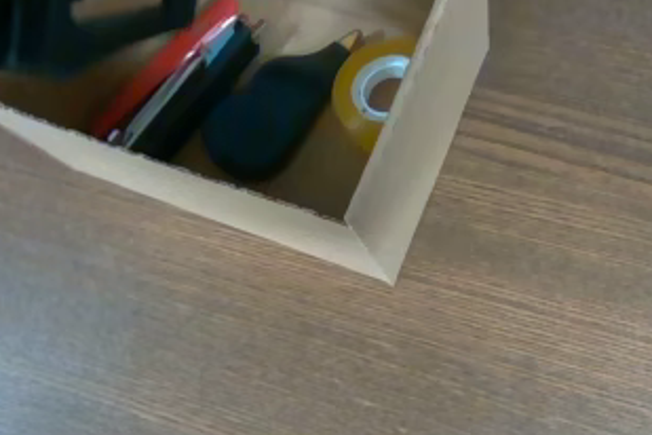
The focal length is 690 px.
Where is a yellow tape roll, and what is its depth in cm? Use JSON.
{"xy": [376, 64], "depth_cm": 34.1}
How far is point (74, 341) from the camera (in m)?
0.354
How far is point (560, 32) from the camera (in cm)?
35.1
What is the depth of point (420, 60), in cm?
24.4
